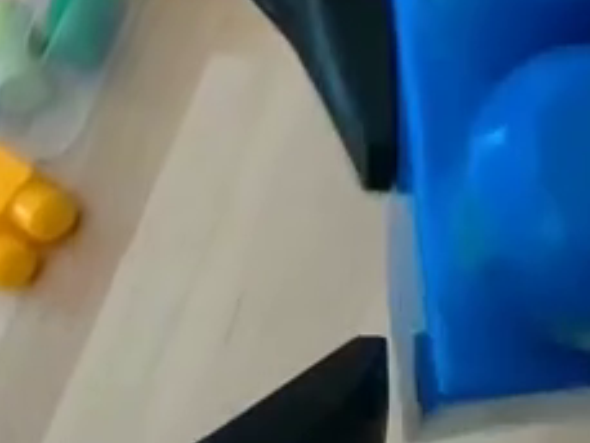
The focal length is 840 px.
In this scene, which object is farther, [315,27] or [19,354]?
[19,354]

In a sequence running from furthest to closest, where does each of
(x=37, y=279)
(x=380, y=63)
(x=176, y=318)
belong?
(x=37, y=279) → (x=176, y=318) → (x=380, y=63)

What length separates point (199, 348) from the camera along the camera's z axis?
0.423 metres

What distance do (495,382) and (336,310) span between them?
326 millimetres

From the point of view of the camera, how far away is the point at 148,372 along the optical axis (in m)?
0.428

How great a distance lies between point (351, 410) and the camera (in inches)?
3.34

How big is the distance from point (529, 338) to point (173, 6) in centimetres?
46.5

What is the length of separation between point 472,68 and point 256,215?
1.155ft

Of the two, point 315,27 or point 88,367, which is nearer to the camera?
point 315,27

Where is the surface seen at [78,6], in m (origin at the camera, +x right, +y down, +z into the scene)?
(-0.113, -0.116, 0.480)

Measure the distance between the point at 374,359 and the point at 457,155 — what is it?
0.028 m

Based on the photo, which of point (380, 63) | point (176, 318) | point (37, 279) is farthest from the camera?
point (37, 279)

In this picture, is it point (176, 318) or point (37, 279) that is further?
point (37, 279)

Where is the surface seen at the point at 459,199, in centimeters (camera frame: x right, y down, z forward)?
(1.6, -0.2, 8.0)

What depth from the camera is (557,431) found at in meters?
0.343

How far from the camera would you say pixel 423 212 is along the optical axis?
0.281ft

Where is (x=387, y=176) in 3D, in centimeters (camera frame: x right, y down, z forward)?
(1.2, -0.5, 10.2)

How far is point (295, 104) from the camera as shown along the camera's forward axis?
45.6 cm

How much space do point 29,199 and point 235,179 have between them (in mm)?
105

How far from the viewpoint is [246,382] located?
40.7 centimetres

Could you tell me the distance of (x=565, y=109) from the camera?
7.3 centimetres

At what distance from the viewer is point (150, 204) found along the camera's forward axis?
466mm
